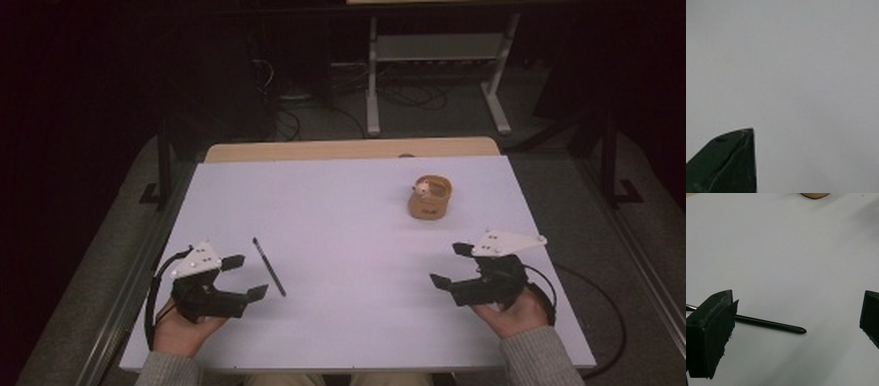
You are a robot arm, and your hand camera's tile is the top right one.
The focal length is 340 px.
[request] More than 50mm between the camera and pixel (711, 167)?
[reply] yep
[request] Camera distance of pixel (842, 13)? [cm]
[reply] 32.3
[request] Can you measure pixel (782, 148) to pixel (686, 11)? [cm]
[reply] 19.1
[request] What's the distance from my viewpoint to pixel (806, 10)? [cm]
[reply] 33.3
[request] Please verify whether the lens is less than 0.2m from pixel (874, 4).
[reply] nope
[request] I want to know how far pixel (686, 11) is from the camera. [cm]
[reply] 35.1
